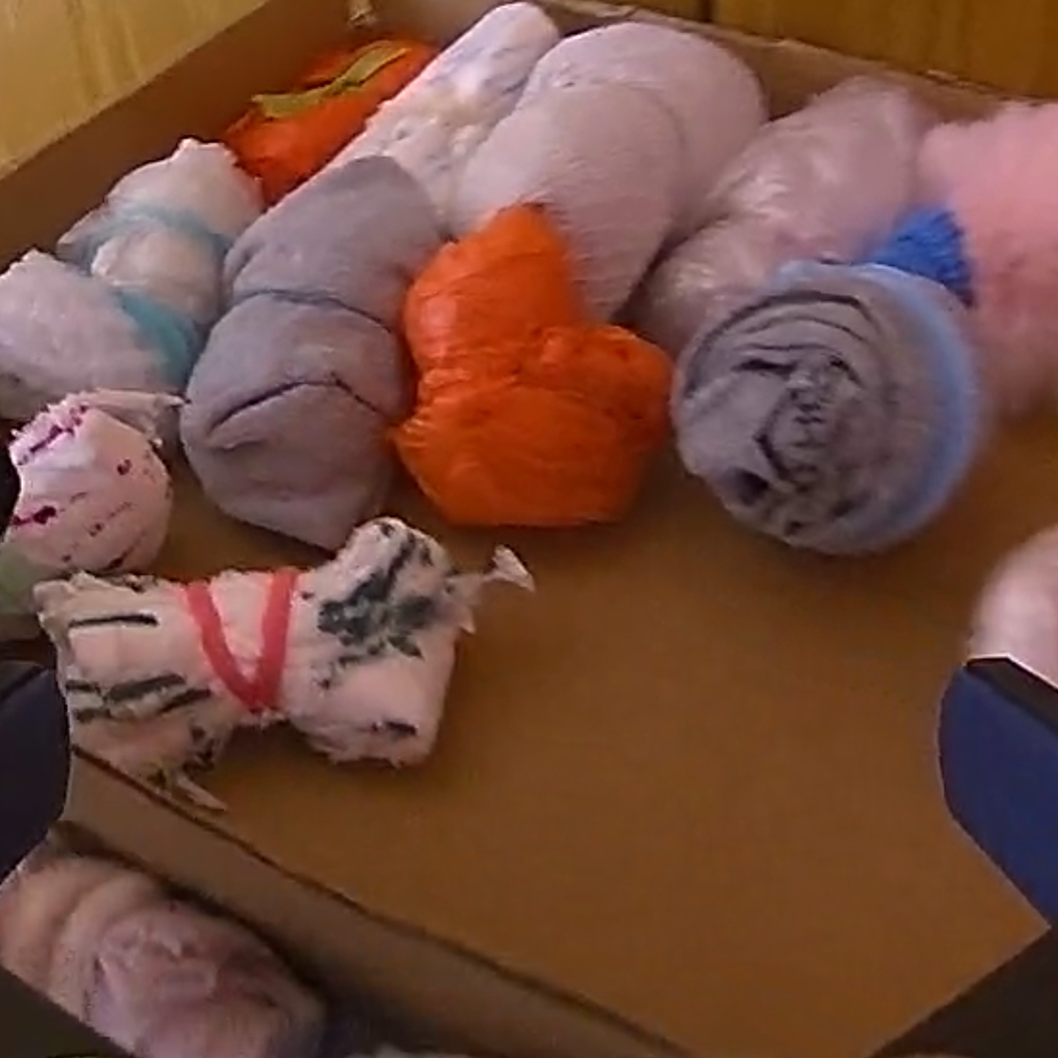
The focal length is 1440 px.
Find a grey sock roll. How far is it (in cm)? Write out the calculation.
Position in the image: (302, 383)
Opposite edges: (217, 323), (406, 364)
Size in the image = sqrt((406 - 217)^2 + (364 - 323)^2) = 193 px
Real size ≈ 3.5 cm
Depth = focal length * real size / size in the image = 1440 * 3.5 / 193 = 26.1 cm
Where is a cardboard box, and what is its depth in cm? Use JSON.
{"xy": [678, 836], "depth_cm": 20.1}
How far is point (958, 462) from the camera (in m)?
0.218
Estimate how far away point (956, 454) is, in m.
0.217
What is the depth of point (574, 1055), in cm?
14.1
